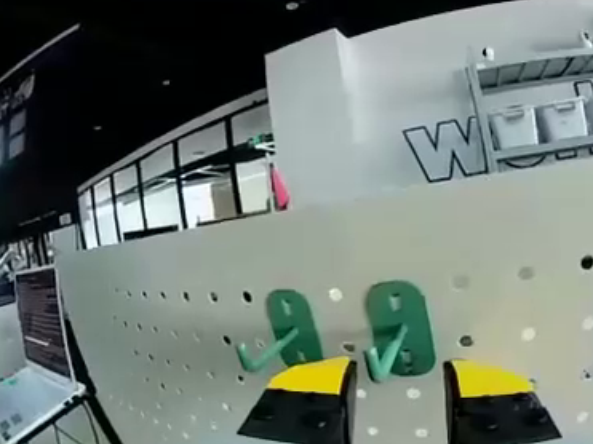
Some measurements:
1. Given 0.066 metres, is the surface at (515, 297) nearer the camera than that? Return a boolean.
False
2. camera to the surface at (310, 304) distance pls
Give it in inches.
About 5.9 inches
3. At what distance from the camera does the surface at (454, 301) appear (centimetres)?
About 11.7 centimetres
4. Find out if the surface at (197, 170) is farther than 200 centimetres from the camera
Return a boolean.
True
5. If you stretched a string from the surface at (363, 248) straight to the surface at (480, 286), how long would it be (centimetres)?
About 4.8 centimetres
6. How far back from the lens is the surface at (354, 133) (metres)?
About 2.503 metres
